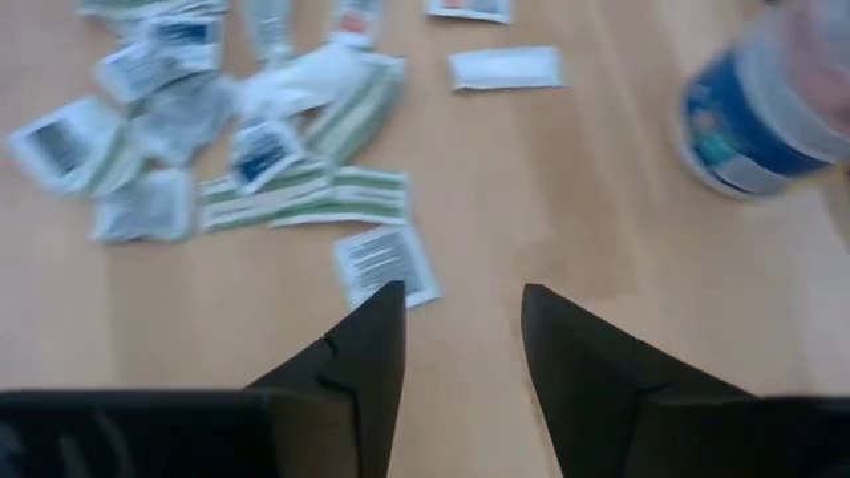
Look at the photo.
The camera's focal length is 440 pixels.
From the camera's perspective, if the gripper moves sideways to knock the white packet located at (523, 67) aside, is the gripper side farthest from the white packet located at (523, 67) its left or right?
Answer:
Left.
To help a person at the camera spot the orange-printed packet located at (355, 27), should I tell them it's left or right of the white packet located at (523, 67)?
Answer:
Left.
